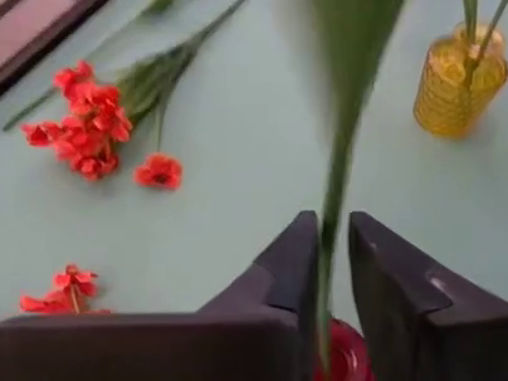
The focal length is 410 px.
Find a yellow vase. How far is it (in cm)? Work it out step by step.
Pixel: (455, 96)
Edge pixels: (423, 72), (498, 89)
Size in pixels = sqrt((498 - 423)^2 + (89 - 72)^2) = 77 px
Actual size ≈ 6.6 cm
Distance = focal length * actual size / size in pixels = 410 * 6.6 / 77 = 35.1 cm
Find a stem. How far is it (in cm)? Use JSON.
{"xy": [49, 92], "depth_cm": 41.3}
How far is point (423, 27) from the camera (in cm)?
51.0
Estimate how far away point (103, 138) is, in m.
0.355
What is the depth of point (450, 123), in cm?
39.2
